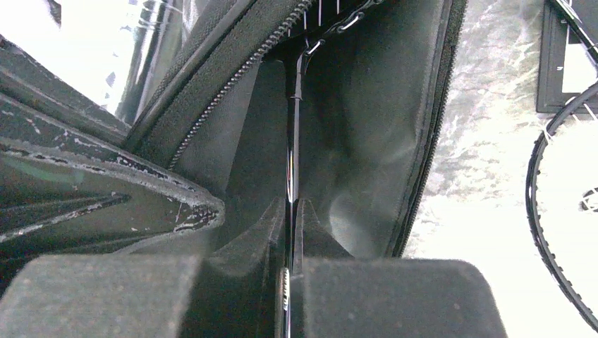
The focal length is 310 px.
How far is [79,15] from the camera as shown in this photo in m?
0.444

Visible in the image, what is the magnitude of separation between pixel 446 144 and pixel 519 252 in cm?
10.5

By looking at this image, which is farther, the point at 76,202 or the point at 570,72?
the point at 570,72

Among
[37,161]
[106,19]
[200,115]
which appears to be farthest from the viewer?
[106,19]

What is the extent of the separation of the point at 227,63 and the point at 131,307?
74mm

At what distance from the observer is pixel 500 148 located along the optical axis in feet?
0.838

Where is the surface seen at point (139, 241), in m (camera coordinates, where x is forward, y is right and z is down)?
(0.105, -0.057, 0.026)

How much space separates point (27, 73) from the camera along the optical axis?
7.9 cm

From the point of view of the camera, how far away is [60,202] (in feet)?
0.278

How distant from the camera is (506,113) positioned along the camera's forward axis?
0.255m

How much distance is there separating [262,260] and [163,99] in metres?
0.055

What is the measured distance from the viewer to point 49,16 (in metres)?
0.477

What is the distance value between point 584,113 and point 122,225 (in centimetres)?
30.8

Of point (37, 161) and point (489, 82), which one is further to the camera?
point (489, 82)

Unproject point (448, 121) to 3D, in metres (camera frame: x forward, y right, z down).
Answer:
(0.270, 0.128, -0.041)

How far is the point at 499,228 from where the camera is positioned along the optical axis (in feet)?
0.828

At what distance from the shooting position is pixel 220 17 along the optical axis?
0.083 meters

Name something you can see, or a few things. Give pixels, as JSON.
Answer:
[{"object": "racket", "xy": [292, 134]}]
